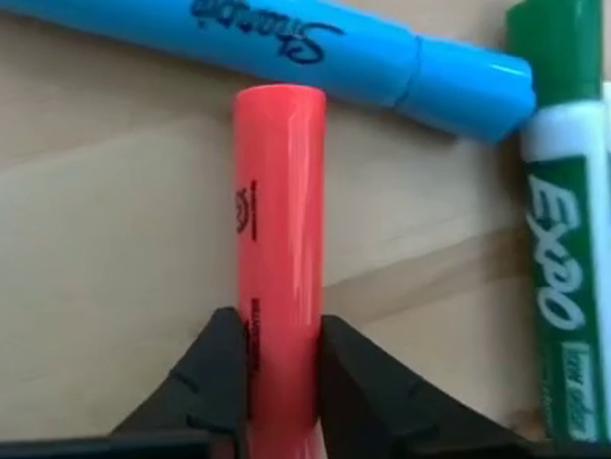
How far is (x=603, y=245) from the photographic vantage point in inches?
4.43

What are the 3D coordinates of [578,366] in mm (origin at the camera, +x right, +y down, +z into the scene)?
(56, 29, 113)

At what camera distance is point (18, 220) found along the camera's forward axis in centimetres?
9.6

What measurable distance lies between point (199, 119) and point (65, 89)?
27 millimetres

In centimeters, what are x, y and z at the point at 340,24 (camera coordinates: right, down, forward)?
(0.6, -3.7, 9.6)

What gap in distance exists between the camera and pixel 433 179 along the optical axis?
12.0 centimetres

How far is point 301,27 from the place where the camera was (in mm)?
93

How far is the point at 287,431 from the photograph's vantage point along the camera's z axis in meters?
0.094

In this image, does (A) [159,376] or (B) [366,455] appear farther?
(A) [159,376]

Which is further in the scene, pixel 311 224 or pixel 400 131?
pixel 400 131

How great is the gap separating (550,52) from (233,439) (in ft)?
0.327

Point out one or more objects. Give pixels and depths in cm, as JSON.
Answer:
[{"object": "light-blue marker", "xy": [203, 30], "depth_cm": 9.1}, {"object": "red marker", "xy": [281, 196], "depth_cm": 9.3}]

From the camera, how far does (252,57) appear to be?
9.5cm

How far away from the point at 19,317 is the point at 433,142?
97 millimetres

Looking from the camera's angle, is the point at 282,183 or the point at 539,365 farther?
the point at 539,365

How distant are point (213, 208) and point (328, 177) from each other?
0.026 meters

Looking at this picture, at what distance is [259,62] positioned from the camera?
9.6 cm

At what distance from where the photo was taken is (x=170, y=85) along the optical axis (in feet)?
0.339
